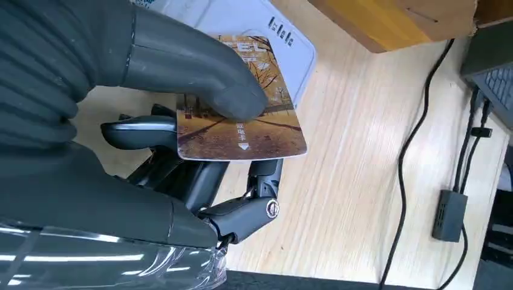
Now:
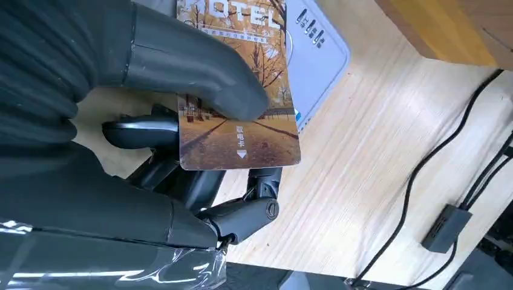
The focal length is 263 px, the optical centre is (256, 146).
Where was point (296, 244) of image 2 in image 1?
[310, 247]
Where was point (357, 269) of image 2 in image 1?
[378, 272]
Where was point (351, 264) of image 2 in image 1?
[370, 267]
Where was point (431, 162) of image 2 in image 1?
[411, 148]
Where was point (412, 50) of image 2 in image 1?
[363, 49]
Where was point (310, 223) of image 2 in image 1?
[318, 221]
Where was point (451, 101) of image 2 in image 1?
[410, 90]
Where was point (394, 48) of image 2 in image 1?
[348, 48]
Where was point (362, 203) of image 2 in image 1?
[361, 195]
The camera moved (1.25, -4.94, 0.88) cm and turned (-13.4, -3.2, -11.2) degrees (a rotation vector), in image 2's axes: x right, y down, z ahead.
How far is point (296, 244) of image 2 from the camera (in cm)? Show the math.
Match in image 1: (310, 247)
Lens distortion: small
Without the rotation = (310, 247) rotated by (13.4, 3.2, 11.2) degrees = (308, 191)
Disparity in y = 191 - 244 = -53 px
Pixels from centre = 191 - 146 = 45 px
Depth = (focal length * move down - pixels from centre * move ahead) / disparity = (263 * (-4.94) - 45 * 0.88) / (-53) = (-1299.22 - 39.6) / (-53) = -1338.82 / (-53) = 25.3 cm
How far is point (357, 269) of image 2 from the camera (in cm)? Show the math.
Match in image 1: (378, 272)
Lens distortion: small
Without the rotation = (378, 272) rotated by (13.4, 3.2, 11.2) degrees = (365, 226)
Disparity in y = 226 - 269 = -43 px
Pixels from centre = 226 - 146 = 80 px
Depth = (focal length * move down - pixels from centre * move ahead) / disparity = (263 * (-4.94) - 80 * 0.88) / (-43) = (-1299.22 - 70.4) / (-43) = -1369.62 / (-43) = 31.9 cm
